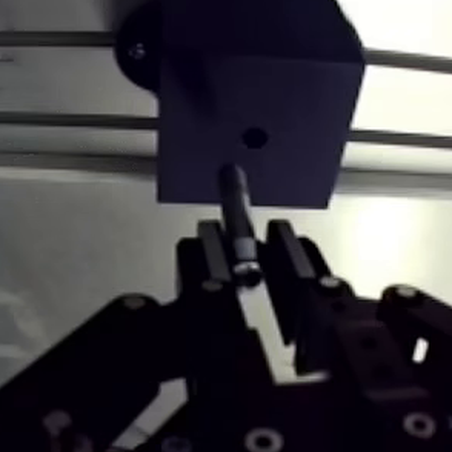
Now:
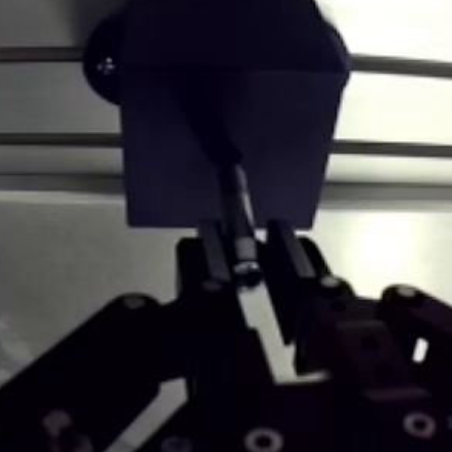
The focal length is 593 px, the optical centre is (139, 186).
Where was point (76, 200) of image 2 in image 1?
[98, 179]
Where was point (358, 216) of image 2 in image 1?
[365, 201]
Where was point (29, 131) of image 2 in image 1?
[57, 112]
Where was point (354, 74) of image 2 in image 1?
[369, 67]
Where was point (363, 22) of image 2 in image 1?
[378, 19]
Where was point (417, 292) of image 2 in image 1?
on the gripper
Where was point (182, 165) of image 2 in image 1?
[211, 145]
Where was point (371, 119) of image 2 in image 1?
[381, 110]
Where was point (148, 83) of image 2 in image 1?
[185, 68]
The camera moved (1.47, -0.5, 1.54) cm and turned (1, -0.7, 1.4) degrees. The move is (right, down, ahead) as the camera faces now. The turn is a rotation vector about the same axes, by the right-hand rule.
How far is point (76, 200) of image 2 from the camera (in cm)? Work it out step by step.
In image 1: (98, 179)
Lens distortion: small
Corrected for the turn = (98, 179) rotated by (-1, 0.7, -1.4) degrees = (105, 190)
Parallax in x = 105 − 76 = 29 px
Pixels from centre = 105 − 139 = -34 px
Depth = (focal length × move right − pixels from centre × move ahead) / parallax = (593 × 1.47 − (-34) × 1.54) / 29 = (871.71 − (-52.36)) / 29 = 924.07 / 29 = 31.9 cm
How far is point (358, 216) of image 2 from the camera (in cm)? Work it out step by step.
In image 1: (365, 201)
Lens distortion: too large to triangulate
Depth ≈ 30.6 cm
